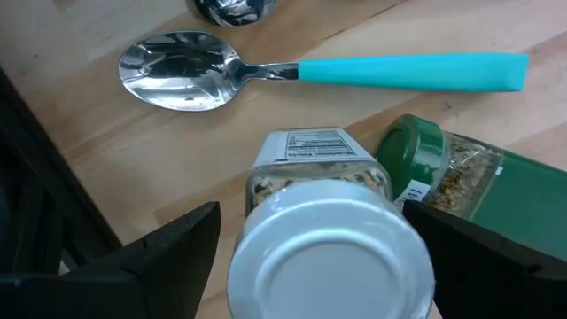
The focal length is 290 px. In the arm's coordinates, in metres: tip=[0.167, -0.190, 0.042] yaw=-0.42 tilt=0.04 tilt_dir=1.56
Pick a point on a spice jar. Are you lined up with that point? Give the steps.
Spice jar: pixel (473, 180)
Spot straight below the gripper: (312, 212)
Error right in the picture: about 0.069 m
Error up in the picture: about 0.007 m
Picture right, in the arm's axes = (cos(yaw), sin(yaw)) = (cos(-0.42), sin(-0.42)) = (0.913, -0.408)
Picture up, in the arm's axes = (-sin(yaw), cos(yaw)) = (0.408, 0.913)
Move = error right * picture right + error up * picture up = 0.069 * (0.913, -0.408) + 0.007 * (0.408, 0.913) = (0.066, -0.022) m
Target = tip + move = (0.167, -0.190) + (0.066, -0.022) = (0.233, -0.212) m
Distance to move = sqrt(0.066^2 + (-0.022)^2) = 0.070 m
Lined up (within 0.02 m)? 0.070 >= 0.02, so no
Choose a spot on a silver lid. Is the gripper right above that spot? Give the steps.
Silver lid: pixel (331, 261)
Spot straight below the gripper: (312, 212)
Error right in the picture: about 0.001 m
Error up in the picture: about 0.013 m (as if seen from straight overhead; perspective puts the point's pixel below the landing spot)
Picture right, in the arm's axes = (cos(yaw), sin(yaw)) = (cos(-0.42), sin(-0.42)) = (0.913, -0.408)
Picture up, in the arm's axes = (-sin(yaw), cos(yaw)) = (0.408, 0.913)
Move = error right * picture right + error up * picture up = 0.001 * (0.913, -0.408) + 0.013 * (0.408, 0.913) = (0.006, 0.011) m
Target = tip + move = (0.167, -0.190) + (0.006, 0.011) = (0.173, -0.179) m
Distance to move = sqrt(0.006^2 + 0.011^2) = 0.013 m
Lined up (within 0.02 m)? 0.013 < 0.02, so yes
